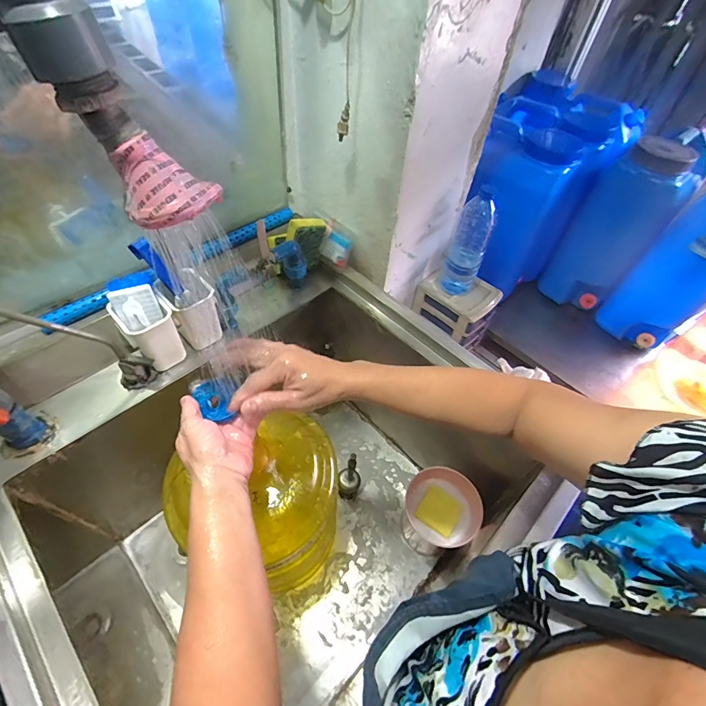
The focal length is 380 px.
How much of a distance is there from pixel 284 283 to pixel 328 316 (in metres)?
0.13

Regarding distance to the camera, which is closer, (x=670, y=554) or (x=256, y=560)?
(x=670, y=554)

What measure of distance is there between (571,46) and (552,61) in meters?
0.06

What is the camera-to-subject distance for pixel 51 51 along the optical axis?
21.0cm

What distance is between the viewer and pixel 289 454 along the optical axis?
56.5cm

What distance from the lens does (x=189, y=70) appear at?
5.669 feet

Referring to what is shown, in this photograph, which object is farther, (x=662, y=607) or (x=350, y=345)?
(x=350, y=345)

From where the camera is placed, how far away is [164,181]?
0.27 m

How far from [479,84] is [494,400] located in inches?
21.11

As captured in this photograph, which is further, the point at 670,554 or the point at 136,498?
the point at 136,498

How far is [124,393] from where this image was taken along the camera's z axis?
2.038 feet

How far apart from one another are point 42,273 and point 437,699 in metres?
0.71

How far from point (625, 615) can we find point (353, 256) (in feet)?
2.33

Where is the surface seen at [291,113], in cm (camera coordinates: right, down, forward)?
(-11.4, -44.4, 70.1)

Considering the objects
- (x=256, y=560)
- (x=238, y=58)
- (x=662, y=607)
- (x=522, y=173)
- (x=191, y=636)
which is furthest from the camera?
(x=522, y=173)

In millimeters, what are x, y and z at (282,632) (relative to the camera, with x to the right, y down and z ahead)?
(-142, 560, 756)

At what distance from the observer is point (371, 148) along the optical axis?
62.2cm

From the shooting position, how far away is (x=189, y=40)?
5.433ft

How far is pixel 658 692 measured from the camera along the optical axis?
0.17m

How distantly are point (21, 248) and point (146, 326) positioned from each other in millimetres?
196

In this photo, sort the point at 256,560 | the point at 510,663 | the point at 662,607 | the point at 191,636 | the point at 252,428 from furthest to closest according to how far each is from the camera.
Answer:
the point at 252,428, the point at 256,560, the point at 191,636, the point at 510,663, the point at 662,607

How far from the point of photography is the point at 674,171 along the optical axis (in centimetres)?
85.4

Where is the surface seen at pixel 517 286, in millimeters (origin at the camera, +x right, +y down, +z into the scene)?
(512, -206, 1175)
